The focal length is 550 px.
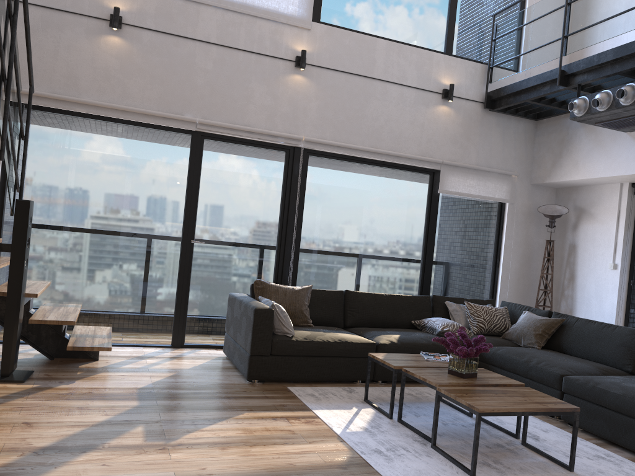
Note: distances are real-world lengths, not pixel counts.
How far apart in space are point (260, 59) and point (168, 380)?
122 inches

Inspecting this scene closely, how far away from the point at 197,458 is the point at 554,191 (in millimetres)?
5491

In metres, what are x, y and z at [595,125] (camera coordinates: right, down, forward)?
(2.62, -1.14, 5.17)

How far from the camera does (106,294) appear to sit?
496 centimetres

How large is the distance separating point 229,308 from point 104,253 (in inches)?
48.2

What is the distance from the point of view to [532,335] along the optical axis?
193 inches

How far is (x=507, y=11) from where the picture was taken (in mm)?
6364

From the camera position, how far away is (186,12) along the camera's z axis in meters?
5.05

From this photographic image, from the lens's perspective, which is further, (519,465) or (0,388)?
(0,388)

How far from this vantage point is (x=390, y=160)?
5.82m

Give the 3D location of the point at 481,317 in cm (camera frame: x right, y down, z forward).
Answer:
(158, 68, 529)

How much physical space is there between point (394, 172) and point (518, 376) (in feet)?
8.38

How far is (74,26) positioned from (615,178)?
530cm

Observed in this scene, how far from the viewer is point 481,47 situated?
20.5 ft

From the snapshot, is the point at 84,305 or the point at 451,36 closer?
the point at 84,305

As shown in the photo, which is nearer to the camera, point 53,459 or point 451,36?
point 53,459

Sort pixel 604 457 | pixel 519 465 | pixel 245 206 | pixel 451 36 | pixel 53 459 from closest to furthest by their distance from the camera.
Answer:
1. pixel 53 459
2. pixel 519 465
3. pixel 604 457
4. pixel 245 206
5. pixel 451 36

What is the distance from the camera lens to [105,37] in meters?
4.81

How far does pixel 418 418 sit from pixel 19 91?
333 centimetres

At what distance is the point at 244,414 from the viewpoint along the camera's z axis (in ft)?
11.2

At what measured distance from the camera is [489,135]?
20.5 feet

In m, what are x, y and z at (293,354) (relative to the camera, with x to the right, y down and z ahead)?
(-0.18, 0.84, 4.24)

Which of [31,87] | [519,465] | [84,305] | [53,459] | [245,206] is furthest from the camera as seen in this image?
[245,206]
